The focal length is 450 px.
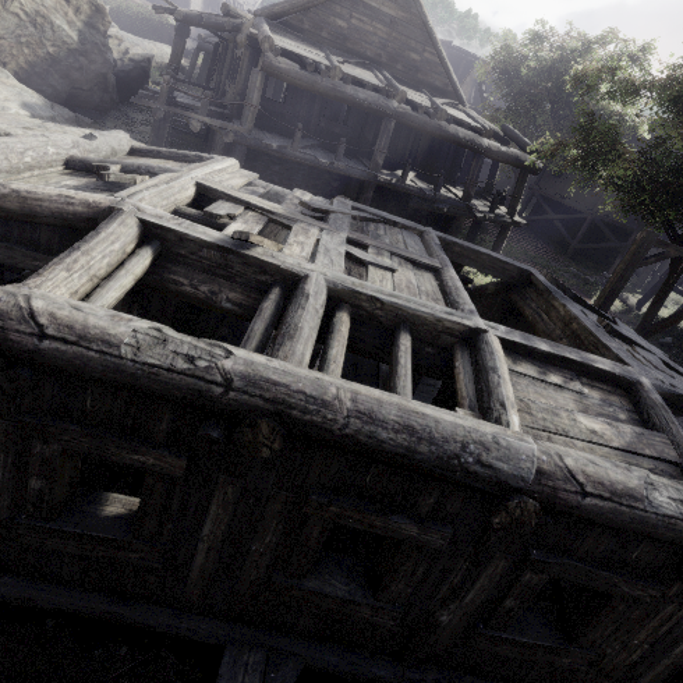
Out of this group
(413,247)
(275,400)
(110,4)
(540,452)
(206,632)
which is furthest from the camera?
(110,4)

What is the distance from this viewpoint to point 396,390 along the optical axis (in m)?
4.54

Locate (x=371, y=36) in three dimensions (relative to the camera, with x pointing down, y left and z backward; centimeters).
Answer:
(-1083, -107, -1576)

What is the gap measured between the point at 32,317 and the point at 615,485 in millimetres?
4794

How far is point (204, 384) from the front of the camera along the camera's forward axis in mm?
3351

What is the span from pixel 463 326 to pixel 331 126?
13610mm

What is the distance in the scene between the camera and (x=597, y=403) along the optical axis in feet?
17.4

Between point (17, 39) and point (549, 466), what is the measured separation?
67.3 feet

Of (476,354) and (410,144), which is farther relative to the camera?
(410,144)

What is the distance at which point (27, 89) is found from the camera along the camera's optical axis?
14.9m

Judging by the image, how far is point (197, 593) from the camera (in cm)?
447

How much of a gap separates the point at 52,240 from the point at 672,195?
16465mm

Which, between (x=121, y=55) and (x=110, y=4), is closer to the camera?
(x=121, y=55)

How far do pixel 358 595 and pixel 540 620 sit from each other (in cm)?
203

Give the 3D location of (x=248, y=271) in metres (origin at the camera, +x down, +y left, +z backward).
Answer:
(-0.83, 1.08, -5.23)

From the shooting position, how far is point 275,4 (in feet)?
47.6

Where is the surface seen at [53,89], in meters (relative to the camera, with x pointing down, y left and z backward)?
(-9.39, 10.72, -16.74)

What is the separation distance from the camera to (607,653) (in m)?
4.65

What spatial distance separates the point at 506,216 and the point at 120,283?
17.2 m

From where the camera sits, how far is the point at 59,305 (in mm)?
3349

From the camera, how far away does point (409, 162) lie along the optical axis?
16028 millimetres

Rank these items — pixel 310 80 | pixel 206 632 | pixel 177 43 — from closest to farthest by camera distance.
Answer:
1. pixel 206 632
2. pixel 310 80
3. pixel 177 43

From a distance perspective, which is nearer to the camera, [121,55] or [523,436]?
[523,436]
